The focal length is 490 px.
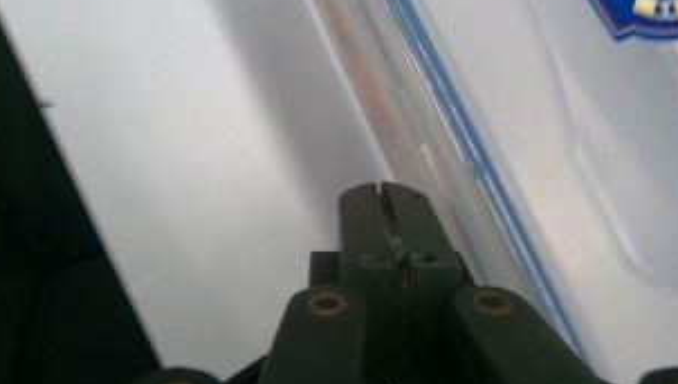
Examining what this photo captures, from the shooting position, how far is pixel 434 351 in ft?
0.253

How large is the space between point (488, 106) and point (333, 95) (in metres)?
0.053

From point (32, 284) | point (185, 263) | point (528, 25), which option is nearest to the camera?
point (185, 263)

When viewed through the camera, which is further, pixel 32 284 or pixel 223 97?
pixel 32 284

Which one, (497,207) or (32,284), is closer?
(497,207)

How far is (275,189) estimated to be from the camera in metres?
0.160

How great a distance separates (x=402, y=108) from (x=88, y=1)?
11.5cm

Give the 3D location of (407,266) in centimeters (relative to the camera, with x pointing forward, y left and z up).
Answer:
(8.0, -1.1, -1.2)

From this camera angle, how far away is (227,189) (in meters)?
0.159

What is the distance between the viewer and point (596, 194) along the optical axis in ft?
0.536

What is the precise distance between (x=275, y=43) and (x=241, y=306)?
0.090m

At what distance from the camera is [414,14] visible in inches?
6.75

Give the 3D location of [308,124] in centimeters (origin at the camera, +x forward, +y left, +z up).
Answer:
(16.5, 1.0, 2.3)

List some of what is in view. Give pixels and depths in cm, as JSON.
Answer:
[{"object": "container", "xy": [584, 142], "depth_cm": 16.7}]

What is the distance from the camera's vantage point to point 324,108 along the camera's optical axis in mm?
167

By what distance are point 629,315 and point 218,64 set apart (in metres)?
0.160

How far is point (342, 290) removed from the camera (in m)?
0.075

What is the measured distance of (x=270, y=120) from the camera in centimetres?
16.5
